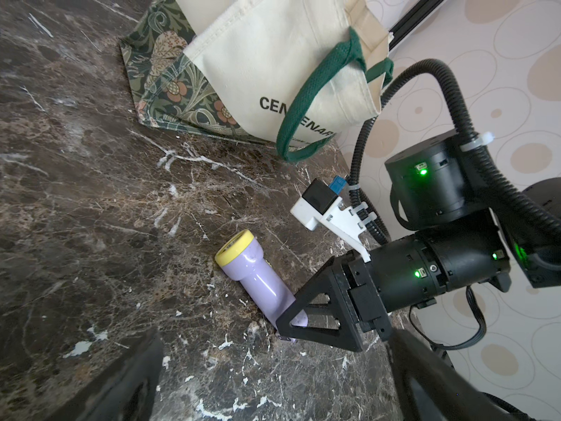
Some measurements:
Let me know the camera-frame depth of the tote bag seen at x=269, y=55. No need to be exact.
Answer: 9 inches.
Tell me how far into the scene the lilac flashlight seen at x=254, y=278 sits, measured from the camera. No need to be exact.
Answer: 9 inches.
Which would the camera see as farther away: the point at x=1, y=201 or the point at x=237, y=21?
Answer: The point at x=237, y=21.
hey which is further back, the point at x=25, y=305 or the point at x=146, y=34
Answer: The point at x=146, y=34.
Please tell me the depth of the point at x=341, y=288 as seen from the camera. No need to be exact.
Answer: 8 inches.
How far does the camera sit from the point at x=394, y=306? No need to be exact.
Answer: 8 inches.
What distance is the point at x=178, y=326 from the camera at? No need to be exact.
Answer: 8 inches.
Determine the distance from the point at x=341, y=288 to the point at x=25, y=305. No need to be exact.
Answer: 9 inches.
